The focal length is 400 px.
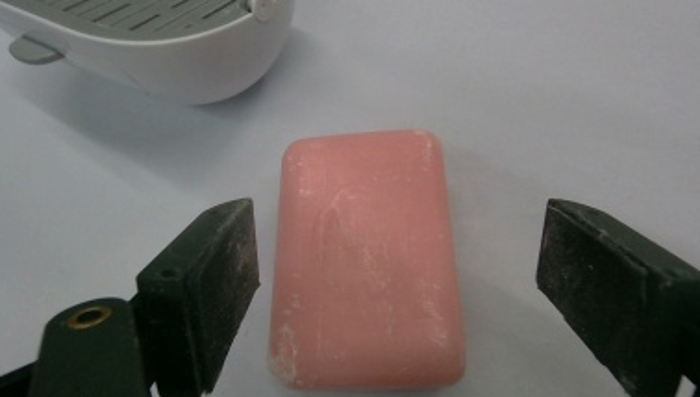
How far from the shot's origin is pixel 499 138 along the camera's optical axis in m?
0.15

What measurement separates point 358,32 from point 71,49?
0.11m

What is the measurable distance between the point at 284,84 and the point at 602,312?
0.15 metres

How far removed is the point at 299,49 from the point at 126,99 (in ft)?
0.28

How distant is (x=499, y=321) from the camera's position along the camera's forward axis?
125mm

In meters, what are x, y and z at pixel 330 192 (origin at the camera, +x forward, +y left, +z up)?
(0.125, 0.006, 0.002)

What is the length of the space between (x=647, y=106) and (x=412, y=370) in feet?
0.44

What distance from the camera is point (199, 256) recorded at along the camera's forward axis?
2.82 inches

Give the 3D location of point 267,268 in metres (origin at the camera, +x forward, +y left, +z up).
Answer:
(0.144, 0.029, -0.025)

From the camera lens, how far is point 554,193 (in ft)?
0.46

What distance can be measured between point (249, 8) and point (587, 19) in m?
0.14

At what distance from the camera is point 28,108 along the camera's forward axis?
199 millimetres

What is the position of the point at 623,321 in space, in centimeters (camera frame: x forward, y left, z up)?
(6.9, -4.9, -2.2)

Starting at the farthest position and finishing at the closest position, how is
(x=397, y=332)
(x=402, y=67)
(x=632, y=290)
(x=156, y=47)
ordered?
1. (x=402, y=67)
2. (x=156, y=47)
3. (x=397, y=332)
4. (x=632, y=290)

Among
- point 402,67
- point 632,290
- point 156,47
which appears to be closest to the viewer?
point 632,290

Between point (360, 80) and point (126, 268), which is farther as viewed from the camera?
point (360, 80)

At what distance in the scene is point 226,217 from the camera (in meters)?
0.09

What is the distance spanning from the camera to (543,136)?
0.15 meters

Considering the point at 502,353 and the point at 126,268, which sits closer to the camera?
the point at 502,353

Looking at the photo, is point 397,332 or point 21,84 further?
point 21,84

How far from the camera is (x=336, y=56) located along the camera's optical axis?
18.4cm

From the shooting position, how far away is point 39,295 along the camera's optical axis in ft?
0.50

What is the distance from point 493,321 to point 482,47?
0.383 feet
